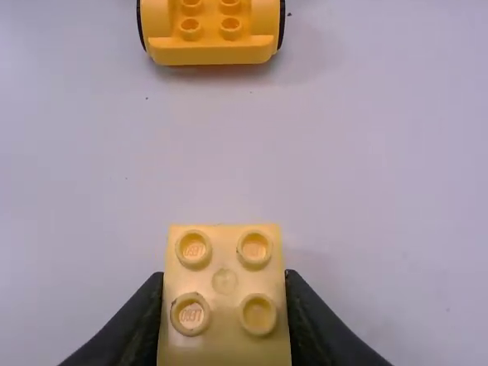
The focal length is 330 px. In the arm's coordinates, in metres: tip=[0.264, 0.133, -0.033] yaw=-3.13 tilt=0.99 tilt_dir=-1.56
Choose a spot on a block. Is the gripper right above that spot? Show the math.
Block: at (224, 300)
Where the gripper would land: (226, 290)
Error right in the picture ~ 0.000 m
Error up in the picture ~ -0.004 m
Picture right, in the arm's axes = (cos(yaw), sin(yaw)) = (cos(-3.13), sin(-3.13)) = (-1.000, -0.012)
Picture up, in the arm's axes = (-sin(yaw), cos(yaw)) = (0.012, -1.000)
Move = error right * picture right + error up * picture up = 0.000 * (-1.000, -0.012) + (-0.004) * (0.012, -1.000) = (0.000, 0.004) m
Target = tip + move = (0.264, 0.133) + (0.000, 0.004) = (0.264, 0.137) m
Distance to move = sqrt(0.000**2 + 0.004**2) = 0.004 m
Lined up (within 0.02 m)? 0.004 < 0.02, so yes
